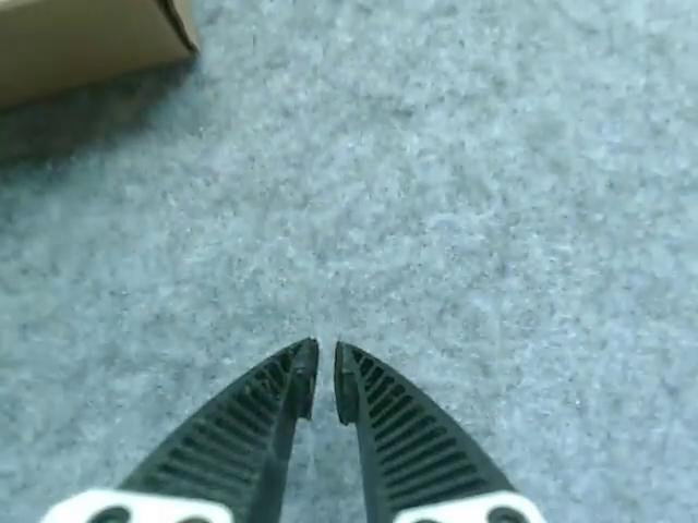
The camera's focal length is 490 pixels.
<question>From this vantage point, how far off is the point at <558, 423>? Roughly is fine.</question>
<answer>around 13 centimeters</answer>
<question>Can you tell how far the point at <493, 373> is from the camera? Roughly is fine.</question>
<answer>around 13 centimeters</answer>
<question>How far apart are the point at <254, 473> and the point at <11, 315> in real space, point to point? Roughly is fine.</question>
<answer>around 10 centimeters</answer>
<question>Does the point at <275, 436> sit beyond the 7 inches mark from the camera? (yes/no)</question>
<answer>no</answer>
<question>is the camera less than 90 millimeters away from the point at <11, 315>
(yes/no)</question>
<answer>no</answer>
